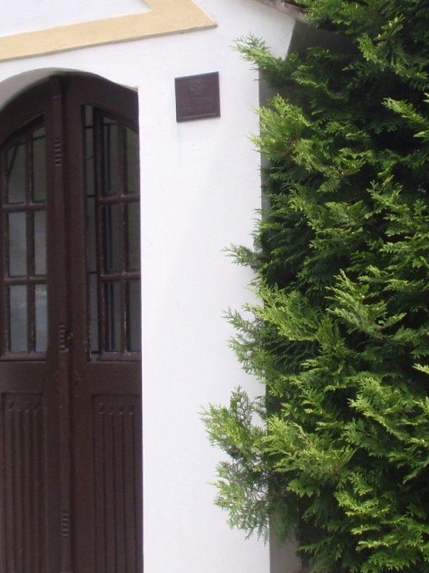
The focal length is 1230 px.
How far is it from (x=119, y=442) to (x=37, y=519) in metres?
0.74

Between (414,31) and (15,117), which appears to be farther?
(15,117)

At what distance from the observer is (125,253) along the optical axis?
6.32m

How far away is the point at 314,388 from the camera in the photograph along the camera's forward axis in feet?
16.0

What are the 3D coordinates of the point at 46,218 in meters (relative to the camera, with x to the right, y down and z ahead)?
(-0.89, -0.37, 6.61)

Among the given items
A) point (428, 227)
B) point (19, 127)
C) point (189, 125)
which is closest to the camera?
point (428, 227)

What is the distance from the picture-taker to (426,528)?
4566 mm

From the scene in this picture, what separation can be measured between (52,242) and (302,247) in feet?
6.11

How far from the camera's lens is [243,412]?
531 cm

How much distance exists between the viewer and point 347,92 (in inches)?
197

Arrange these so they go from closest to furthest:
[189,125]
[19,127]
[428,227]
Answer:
[428,227] → [189,125] → [19,127]

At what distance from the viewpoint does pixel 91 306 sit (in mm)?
6442

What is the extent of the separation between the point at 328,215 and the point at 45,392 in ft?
7.69

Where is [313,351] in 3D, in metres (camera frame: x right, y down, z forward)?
(0.40, 0.26, 5.00)

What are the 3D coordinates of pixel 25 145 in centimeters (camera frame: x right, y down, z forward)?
(-104, -77, 683)

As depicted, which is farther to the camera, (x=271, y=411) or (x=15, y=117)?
(x=15, y=117)

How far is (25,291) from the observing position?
679 cm

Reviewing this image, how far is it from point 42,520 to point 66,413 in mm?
612

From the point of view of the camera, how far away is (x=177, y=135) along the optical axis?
578 cm

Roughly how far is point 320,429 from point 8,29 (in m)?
3.01

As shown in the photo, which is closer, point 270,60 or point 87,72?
point 270,60

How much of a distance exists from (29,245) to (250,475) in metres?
2.26

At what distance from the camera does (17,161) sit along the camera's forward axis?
22.6 ft
